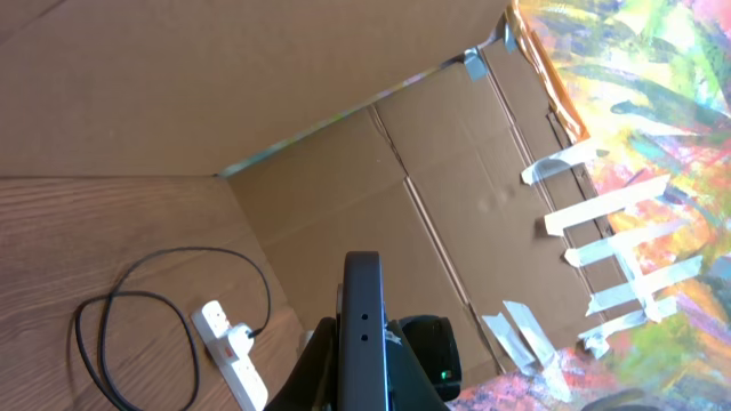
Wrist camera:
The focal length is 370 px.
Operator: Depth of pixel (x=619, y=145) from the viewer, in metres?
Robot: Around 0.926 m
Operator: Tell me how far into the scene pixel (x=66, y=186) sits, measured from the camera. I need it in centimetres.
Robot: Around 49.8 cm
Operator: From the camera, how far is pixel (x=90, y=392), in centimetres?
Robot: Around 40.3 cm
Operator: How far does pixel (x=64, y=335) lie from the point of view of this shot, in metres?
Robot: Around 0.405 m
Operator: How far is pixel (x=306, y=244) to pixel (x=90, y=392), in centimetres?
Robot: Around 62.6 cm
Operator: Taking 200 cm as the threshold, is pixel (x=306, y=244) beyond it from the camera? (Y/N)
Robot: N
